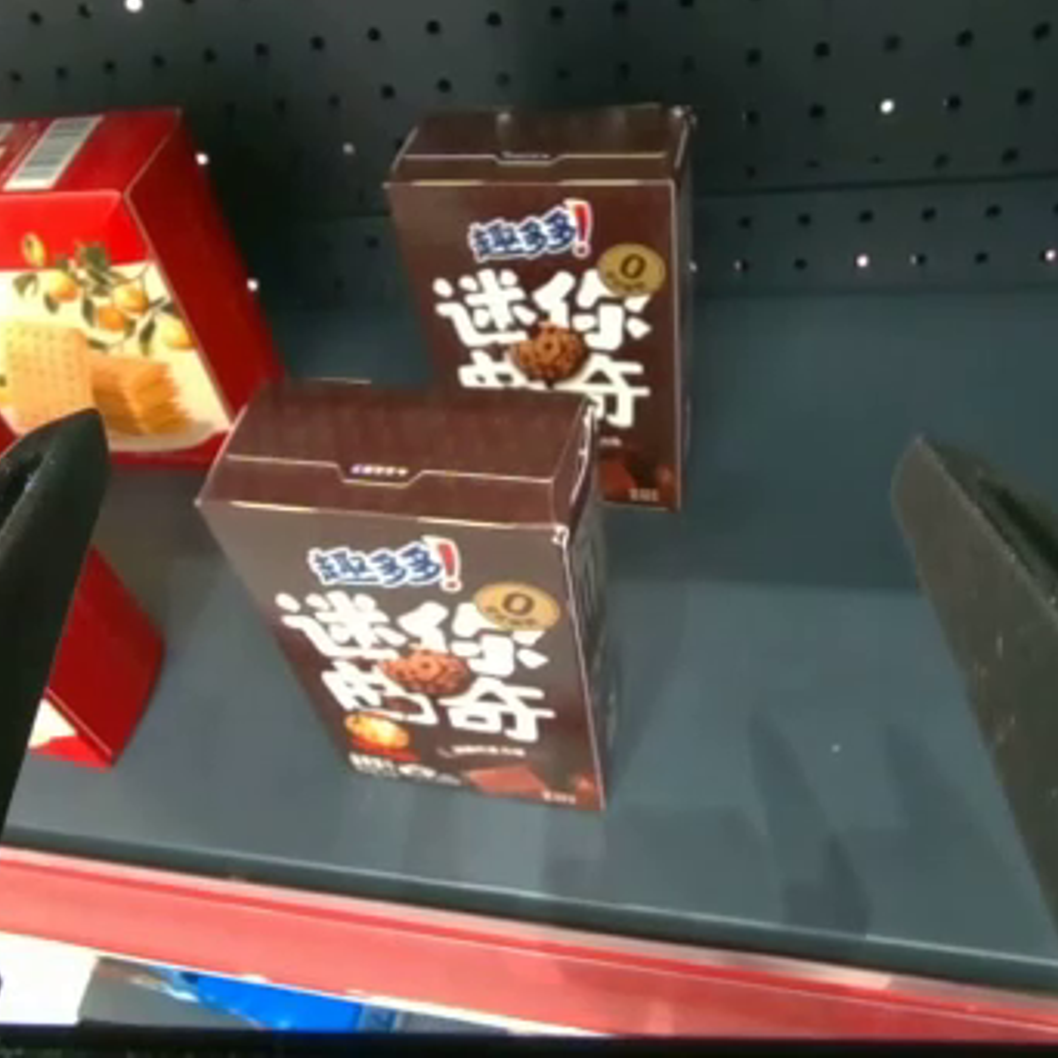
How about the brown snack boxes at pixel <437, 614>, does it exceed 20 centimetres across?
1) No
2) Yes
1
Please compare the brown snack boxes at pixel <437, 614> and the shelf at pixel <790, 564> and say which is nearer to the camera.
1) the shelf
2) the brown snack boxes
2
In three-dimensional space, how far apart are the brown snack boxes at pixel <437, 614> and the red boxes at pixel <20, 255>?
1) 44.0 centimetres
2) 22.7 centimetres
2
